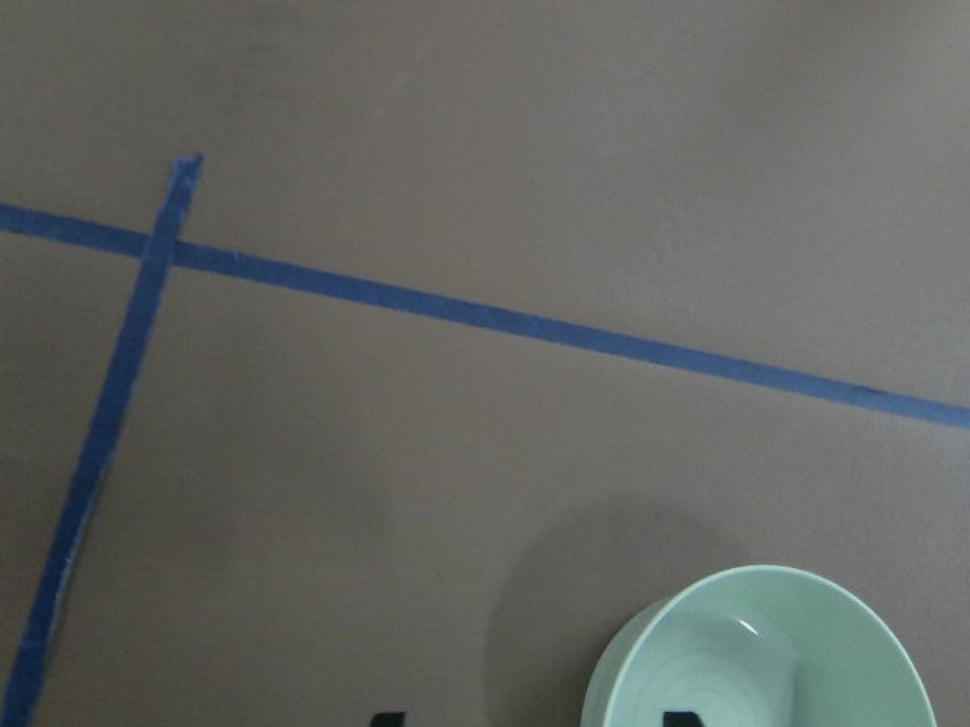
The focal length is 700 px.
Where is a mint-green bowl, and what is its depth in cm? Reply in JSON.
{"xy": [760, 644], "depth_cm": 26.1}
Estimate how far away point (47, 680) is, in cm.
21.0
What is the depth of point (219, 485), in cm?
23.5
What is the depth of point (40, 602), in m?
0.21
